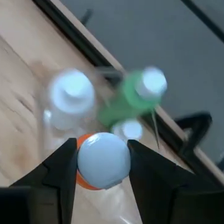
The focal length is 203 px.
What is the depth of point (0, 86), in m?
0.35
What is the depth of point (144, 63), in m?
1.44
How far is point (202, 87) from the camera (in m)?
1.47
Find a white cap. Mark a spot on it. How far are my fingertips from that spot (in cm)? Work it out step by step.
Where the fingertips would meet: pixel (103, 147), depth: about 10.9 cm
White cap: pixel (103, 158), depth: about 9.6 cm
Ahead = object depth - fingertip depth = 9.6 - 10.9 = -1.3 cm
Right of the fingertips: about -0.2 cm
Down from the fingertips: about 0.3 cm
Total distance = sqrt(ahead^2 + right^2 + down^2) = sqrt((-1.3)^2 + (-0.2)^2 + 0.3^2) = 1.3 cm
